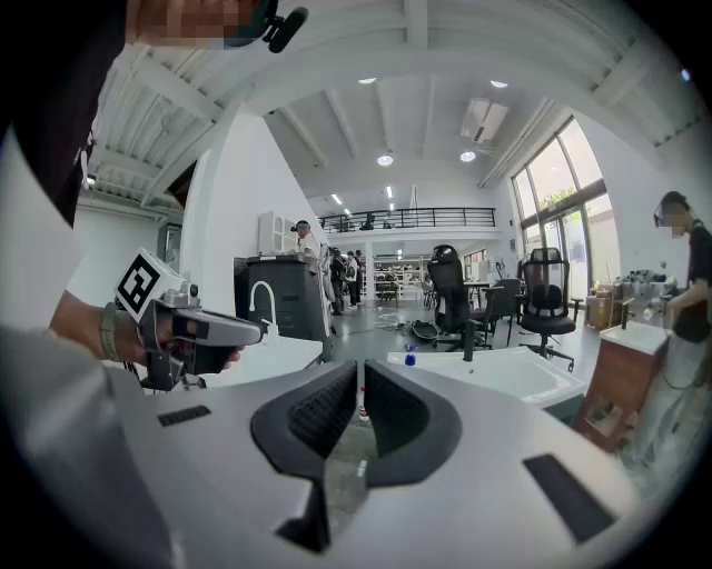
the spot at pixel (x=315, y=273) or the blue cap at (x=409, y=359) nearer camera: blue cap at (x=409, y=359)
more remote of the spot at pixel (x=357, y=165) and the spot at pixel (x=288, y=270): spot at pixel (x=357, y=165)
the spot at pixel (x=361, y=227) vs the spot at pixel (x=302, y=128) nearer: spot at pixel (x=302, y=128)
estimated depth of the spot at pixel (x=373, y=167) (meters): 5.7
